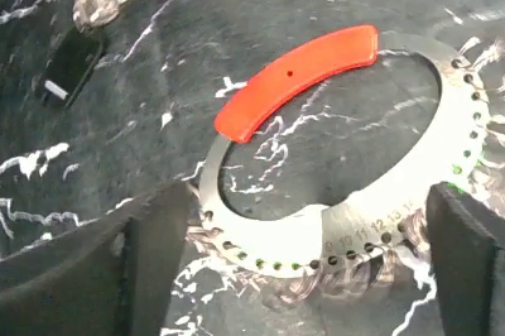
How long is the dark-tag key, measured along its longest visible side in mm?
about 41 millimetres
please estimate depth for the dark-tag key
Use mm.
about 270 millimetres
